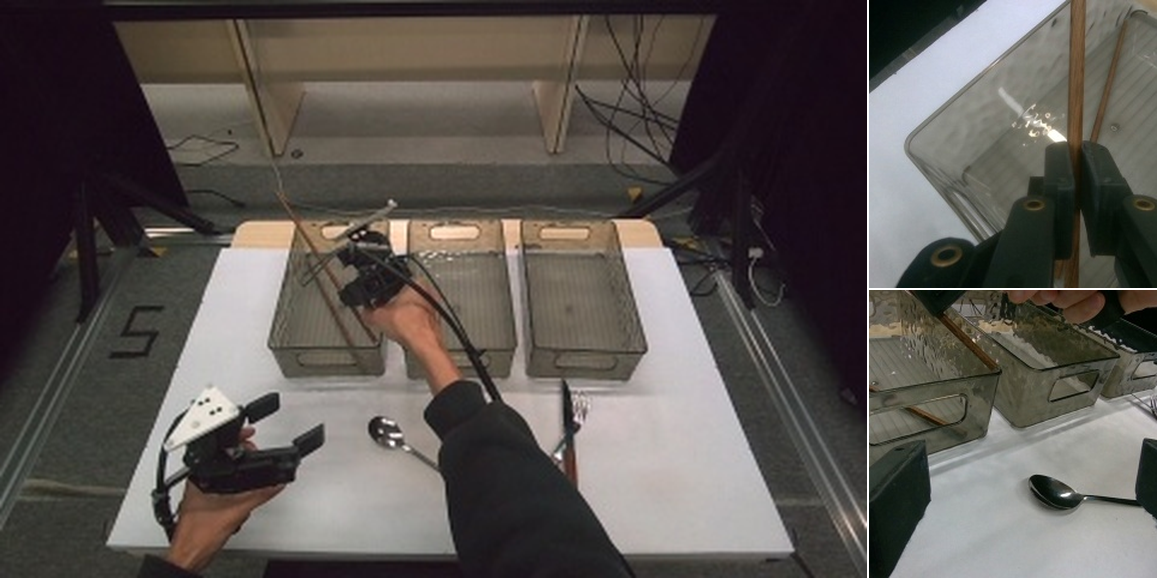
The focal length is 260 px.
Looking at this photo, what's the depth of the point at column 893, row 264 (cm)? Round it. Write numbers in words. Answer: Twenty-three centimetres
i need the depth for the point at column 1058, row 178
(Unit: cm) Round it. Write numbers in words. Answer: Eight centimetres
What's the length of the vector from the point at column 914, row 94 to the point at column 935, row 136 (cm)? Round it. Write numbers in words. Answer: Thirteen centimetres
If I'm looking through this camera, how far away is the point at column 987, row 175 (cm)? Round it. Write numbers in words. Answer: Twenty-four centimetres
